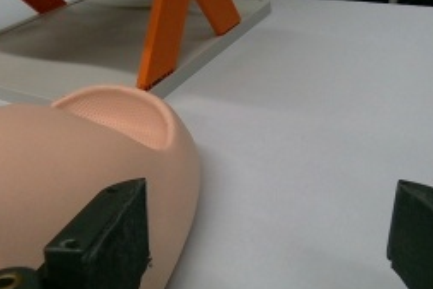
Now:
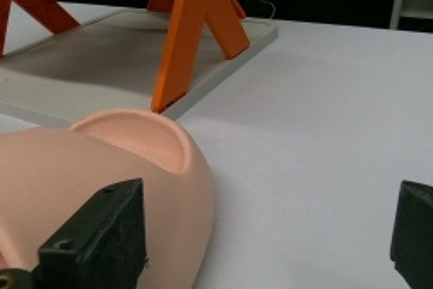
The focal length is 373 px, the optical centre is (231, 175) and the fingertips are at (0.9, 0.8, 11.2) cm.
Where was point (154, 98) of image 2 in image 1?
[140, 75]
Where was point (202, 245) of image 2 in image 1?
[187, 223]
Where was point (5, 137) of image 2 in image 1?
out of view
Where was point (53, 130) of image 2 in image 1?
[30, 107]
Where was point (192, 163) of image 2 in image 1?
[177, 140]
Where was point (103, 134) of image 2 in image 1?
[85, 111]
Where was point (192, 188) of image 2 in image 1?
[177, 166]
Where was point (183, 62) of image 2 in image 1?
[170, 38]
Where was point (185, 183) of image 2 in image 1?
[169, 161]
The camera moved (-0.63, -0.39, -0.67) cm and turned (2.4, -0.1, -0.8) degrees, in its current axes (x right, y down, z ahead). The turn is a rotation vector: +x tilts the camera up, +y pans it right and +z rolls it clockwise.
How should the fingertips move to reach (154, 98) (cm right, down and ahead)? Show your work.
In image 1: (140, 75)
Lens distortion: small
Without the rotation = (140, 75) rotated by (-2.4, 0.1, 0.8) degrees = (143, 90)
Parallax in x = 143 - 154 = -11 px
Pixels from centre = 143 - 231 = -88 px
Depth = (focal length * move right - pixels from centre * move ahead) / parallax = (373 * (-0.63) - (-88) * (-0.67)) / (-11) = (-234.99 - 58.96) / (-11) = -293.95 / (-11) = 26.7 cm
Right of the camera = (x - centre x) * depth / focal length = (154 - 231) * 26.7 / 373 = -5.5 cm
Down from the camera = (y - centre y) * depth / focal length = (98 - 175) * 26.7 / 373 = -5.5 cm
From the fingertips = (right, down, depth) - fingertips = (-5.5, -5.5, 26.7) - (0.9, 0.8, 11.2) = (-6.4, -6.3, 15.5) cm
Would closing now pinch that exact spot? no
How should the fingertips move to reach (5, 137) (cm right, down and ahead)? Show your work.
In image 1: out of view, so can't triangulate
Depth by eye ≈ 13.7 cm
Right of the camera = (x - centre x) * depth / focal length = (5 - 231) * 13.7 / 373 = -8.3 cm
Down from the camera = (y - centre y) * depth / focal length = (137 - 175) * 13.7 / 373 = -1.4 cm
From the fingertips = (right, down, depth) - fingertips = (-8.3, -1.4, 13.7) - (0.9, 0.8, 11.2) = (-9.2, -2.2, 2.5) cm
Would closing now pinch that exact spot? no
